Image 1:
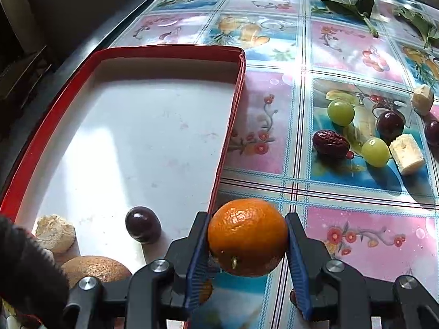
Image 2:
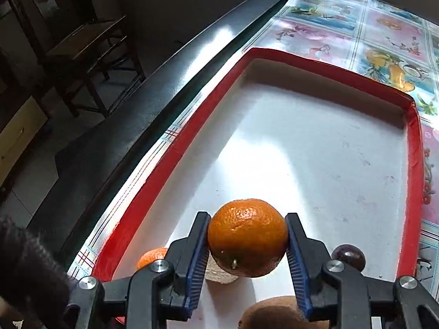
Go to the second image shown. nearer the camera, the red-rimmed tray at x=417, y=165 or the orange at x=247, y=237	the orange
